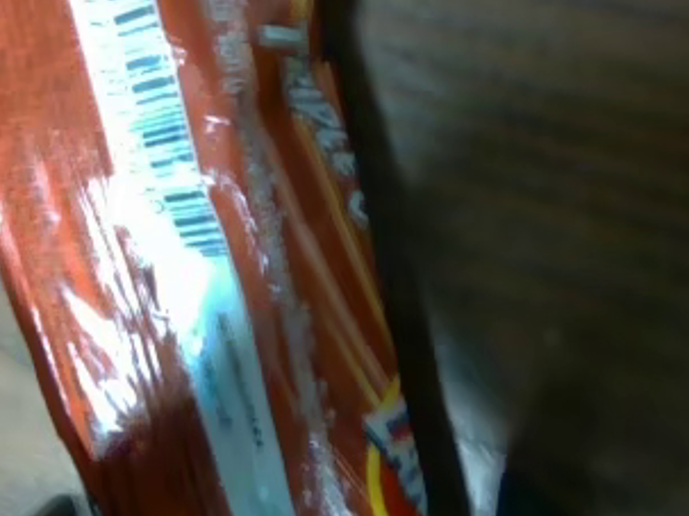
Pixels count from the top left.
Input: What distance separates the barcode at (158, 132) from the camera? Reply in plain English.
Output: The distance from the camera to the barcode at (158, 132) is 7.3 centimeters.
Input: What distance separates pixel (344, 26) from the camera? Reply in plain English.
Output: The distance from the camera to pixel (344, 26) is 8.7 centimeters.
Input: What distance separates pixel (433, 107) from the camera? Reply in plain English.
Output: The distance from the camera to pixel (433, 107) is 8.6 centimeters.
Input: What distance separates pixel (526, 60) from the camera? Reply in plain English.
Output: The distance from the camera to pixel (526, 60) is 8.2 centimeters.
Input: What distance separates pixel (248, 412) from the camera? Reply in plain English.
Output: The distance from the camera to pixel (248, 412) is 7.7 centimeters.
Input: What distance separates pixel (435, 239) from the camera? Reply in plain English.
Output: The distance from the camera to pixel (435, 239) is 9.0 centimeters.
